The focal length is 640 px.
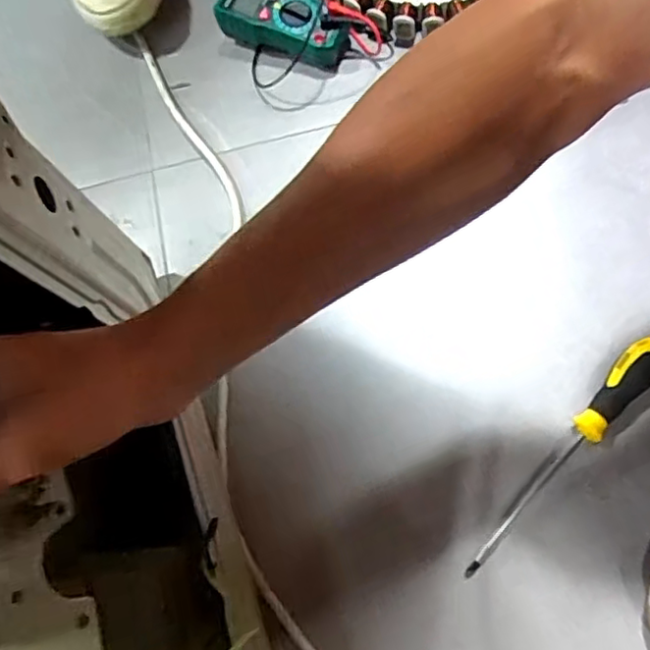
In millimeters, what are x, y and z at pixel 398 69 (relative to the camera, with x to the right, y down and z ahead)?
(31, -109, 261)

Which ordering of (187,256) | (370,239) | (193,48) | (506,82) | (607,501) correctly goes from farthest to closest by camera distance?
(193,48) > (187,256) > (607,501) > (370,239) > (506,82)

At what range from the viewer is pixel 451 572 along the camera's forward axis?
522 mm

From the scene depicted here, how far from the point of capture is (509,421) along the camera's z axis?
22.00 inches

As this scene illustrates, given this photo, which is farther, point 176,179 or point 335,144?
point 176,179

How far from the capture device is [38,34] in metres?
0.730

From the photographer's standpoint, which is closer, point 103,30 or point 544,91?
point 544,91

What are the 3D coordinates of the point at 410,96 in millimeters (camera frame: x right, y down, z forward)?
(35, -94, 254)

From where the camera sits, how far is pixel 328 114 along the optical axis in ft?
2.186

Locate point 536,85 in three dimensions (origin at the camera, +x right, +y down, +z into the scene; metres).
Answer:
(0.086, -0.098, 0.248)

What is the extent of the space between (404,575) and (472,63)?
41.2cm

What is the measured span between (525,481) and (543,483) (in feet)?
0.046

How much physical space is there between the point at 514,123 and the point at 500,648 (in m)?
0.420

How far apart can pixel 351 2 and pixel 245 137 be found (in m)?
0.186

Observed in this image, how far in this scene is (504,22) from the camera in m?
0.243

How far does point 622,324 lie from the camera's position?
55.5 centimetres

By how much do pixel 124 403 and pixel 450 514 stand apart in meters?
0.352

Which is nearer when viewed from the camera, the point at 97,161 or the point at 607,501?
the point at 607,501

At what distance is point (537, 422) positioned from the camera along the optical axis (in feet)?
1.807

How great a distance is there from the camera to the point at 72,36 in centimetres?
71.3

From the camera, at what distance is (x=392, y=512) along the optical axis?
543mm

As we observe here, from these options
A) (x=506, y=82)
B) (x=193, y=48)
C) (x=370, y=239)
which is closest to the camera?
(x=506, y=82)

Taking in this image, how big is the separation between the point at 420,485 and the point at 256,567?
0.146 metres
